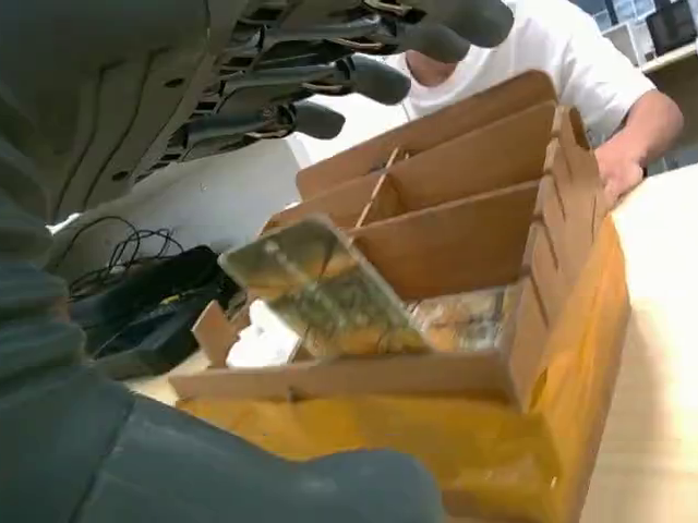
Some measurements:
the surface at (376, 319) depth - 5.7 in
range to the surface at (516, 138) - 8.6 in
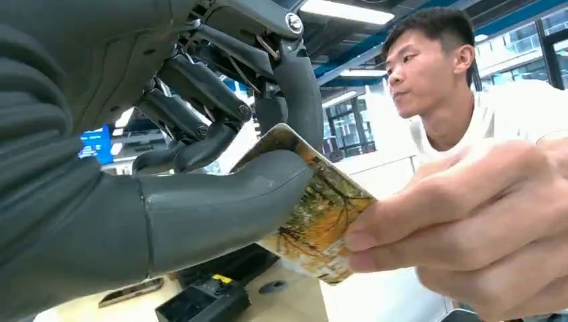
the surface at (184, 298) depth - 19.5 in
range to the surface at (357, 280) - 12.1 in
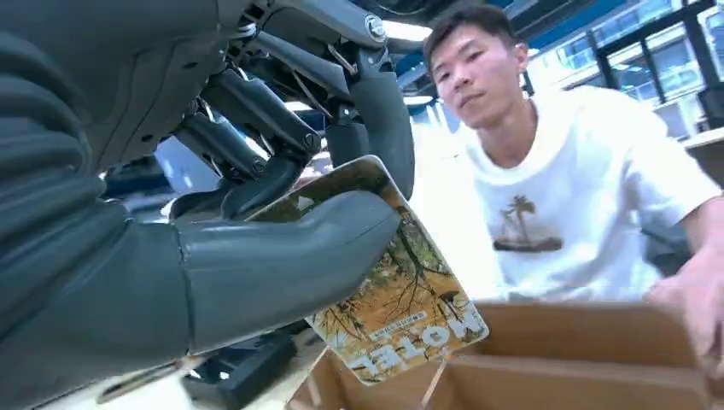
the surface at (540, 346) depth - 6.5 in
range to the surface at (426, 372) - 7.3 in
